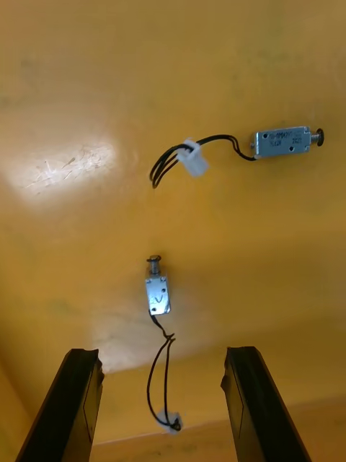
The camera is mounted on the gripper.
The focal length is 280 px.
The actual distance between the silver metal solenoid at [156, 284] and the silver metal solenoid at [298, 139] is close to 86mm.
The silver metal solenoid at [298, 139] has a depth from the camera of 110mm.
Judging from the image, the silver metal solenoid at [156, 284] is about 29mm long.
